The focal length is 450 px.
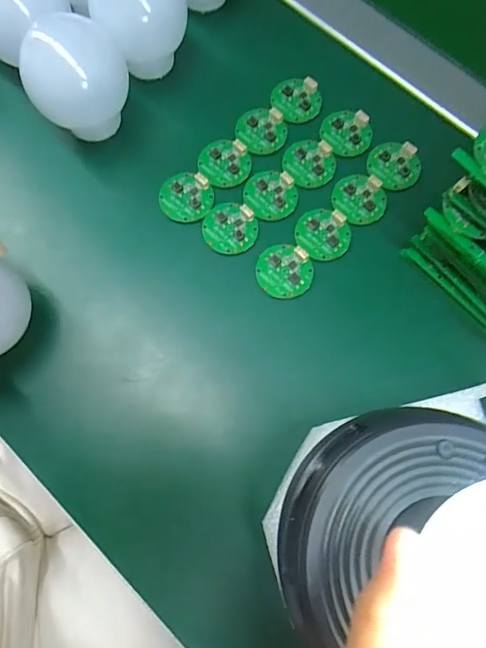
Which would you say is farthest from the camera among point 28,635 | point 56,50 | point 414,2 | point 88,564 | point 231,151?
point 414,2

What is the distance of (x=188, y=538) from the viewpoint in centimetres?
33.1

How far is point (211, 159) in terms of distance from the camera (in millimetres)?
297

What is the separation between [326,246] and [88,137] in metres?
0.171

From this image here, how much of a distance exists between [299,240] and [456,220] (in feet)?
0.298

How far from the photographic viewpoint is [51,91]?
0.268 meters

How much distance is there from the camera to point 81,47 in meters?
0.252

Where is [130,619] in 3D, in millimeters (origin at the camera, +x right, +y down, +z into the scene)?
(-96, 252, 382)

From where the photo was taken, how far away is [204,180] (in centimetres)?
29.4

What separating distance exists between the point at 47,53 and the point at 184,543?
33.2 centimetres

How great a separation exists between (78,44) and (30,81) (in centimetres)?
4.0

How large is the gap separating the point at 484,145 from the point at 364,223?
0.089m

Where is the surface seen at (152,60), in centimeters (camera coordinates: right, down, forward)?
(-6.1, -17.8, 30.2)

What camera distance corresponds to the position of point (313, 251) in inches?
11.14

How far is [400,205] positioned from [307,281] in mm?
83

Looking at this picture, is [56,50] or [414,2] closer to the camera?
[56,50]

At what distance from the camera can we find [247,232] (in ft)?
0.937

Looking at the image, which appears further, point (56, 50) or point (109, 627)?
point (109, 627)

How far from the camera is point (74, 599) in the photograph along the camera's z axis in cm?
38.3

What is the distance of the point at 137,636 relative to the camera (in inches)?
14.95

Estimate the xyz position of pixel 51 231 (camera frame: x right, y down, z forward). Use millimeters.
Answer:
(-145, -70, 338)

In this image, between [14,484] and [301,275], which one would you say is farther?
[14,484]

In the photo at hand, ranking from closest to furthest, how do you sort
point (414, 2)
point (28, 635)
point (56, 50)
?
point (56, 50) → point (28, 635) → point (414, 2)
